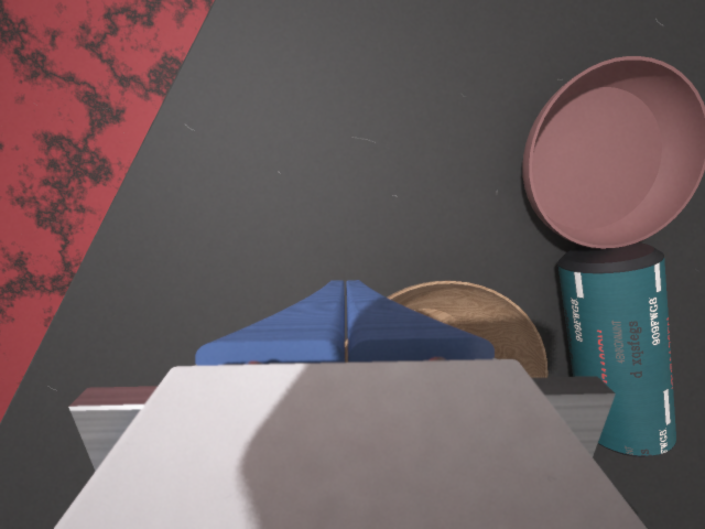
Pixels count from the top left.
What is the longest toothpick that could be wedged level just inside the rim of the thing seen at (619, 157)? 0.11 m
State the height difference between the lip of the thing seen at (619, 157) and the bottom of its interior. 0.02 m
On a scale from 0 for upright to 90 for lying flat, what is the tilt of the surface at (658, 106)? 38°
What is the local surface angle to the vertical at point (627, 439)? 55°
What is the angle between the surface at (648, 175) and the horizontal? 0°
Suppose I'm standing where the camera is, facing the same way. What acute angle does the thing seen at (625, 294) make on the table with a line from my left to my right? 75°
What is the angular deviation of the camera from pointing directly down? 12°
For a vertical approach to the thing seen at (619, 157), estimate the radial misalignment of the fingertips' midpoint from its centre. 0.18 m
